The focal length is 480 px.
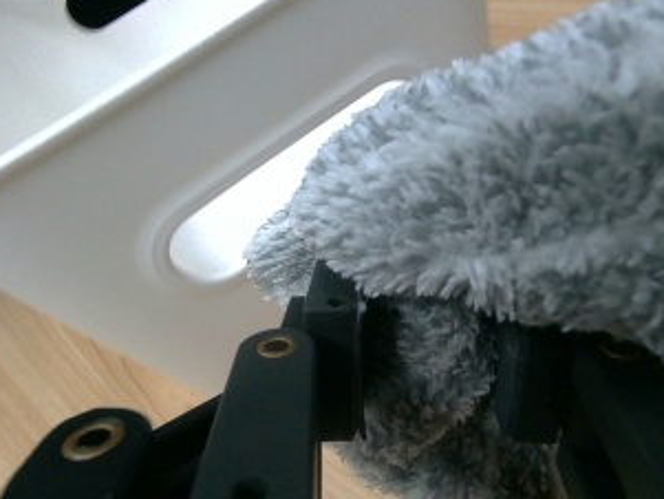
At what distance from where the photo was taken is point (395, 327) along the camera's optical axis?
8.8cm

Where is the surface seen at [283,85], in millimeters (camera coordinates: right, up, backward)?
(-13, 45, -134)

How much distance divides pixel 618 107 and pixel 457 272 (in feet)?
0.106

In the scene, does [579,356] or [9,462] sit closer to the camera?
[579,356]

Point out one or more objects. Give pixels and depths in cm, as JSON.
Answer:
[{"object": "cloth", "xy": [587, 186], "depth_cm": 6.4}]

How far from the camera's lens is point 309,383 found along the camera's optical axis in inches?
2.56

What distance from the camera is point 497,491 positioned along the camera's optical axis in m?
0.089

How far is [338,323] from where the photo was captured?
7.9 cm

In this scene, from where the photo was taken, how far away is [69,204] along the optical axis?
125 mm

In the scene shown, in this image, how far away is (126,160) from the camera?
126mm

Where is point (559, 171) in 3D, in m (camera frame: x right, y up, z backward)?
(0.032, 0.011, -0.065)

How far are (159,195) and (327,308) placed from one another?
82mm

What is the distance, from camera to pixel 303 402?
6.1 cm

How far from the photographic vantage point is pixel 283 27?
4.75 inches

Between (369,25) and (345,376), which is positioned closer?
(345,376)

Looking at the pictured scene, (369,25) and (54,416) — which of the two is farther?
(54,416)

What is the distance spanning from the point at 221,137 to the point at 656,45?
0.104 m

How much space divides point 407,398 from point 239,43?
0.090 metres
